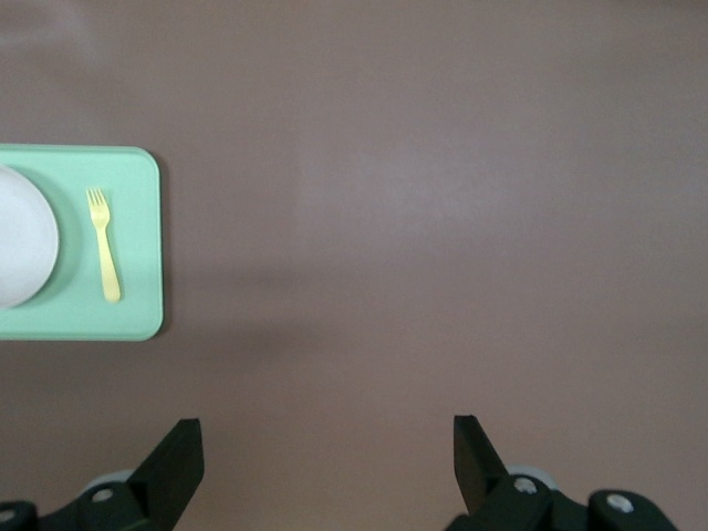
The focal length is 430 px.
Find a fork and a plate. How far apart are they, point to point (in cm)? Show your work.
Fork: at (103, 245), depth ≈ 58.8 cm
Plate: at (22, 249), depth ≈ 58.5 cm
Offset in the image plane ≈ 11.1 cm
Depth offset = 58.8 − 58.5 = 0.3 cm
Total distance = √(offset in the image plane² + depth offset²) = √(11.1² + 0.3²) = 11.1 cm
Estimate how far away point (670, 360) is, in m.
0.632
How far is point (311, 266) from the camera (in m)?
0.603
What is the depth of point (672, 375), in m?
0.634
